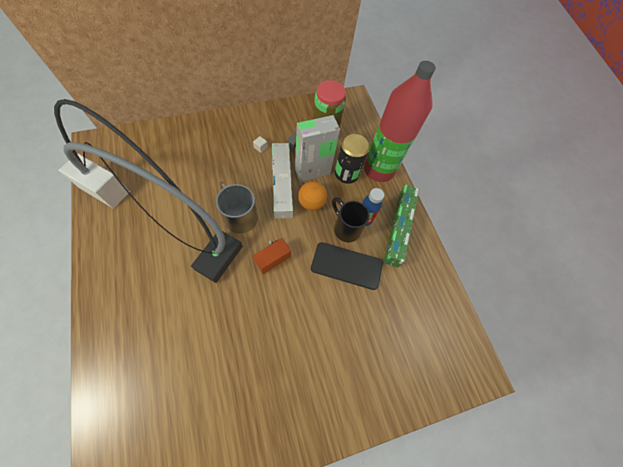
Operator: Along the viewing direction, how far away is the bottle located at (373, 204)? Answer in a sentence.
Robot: It's roughly 67.2 centimeters from the lens.
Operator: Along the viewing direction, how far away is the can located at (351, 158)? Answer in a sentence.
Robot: It's roughly 70.4 centimeters from the lens.
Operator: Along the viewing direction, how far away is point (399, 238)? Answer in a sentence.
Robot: It's roughly 70.4 centimeters from the lens.
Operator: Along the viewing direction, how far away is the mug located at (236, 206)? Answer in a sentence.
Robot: It's roughly 75.2 centimeters from the lens.
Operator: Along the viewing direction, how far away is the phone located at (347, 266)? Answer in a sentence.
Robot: It's roughly 70.7 centimeters from the lens.
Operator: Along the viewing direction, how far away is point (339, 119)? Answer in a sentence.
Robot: It's roughly 78.2 centimeters from the lens.
